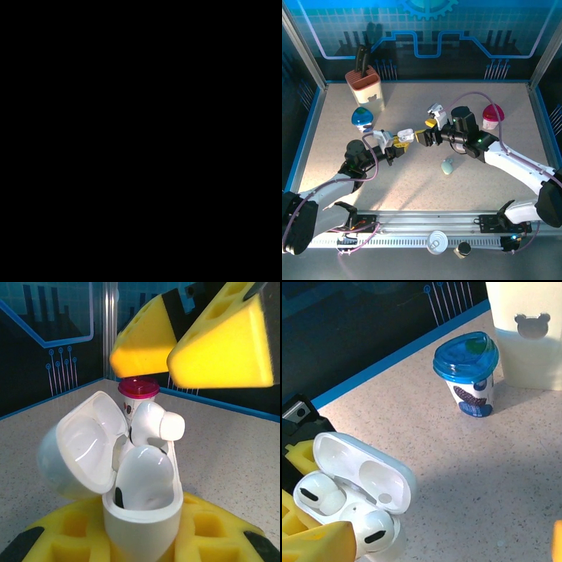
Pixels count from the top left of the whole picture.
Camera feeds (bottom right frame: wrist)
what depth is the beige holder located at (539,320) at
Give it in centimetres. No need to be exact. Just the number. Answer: 38
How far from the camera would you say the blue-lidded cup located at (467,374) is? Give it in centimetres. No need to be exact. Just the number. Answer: 39
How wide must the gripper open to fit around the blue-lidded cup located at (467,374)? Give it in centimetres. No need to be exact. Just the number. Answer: 9
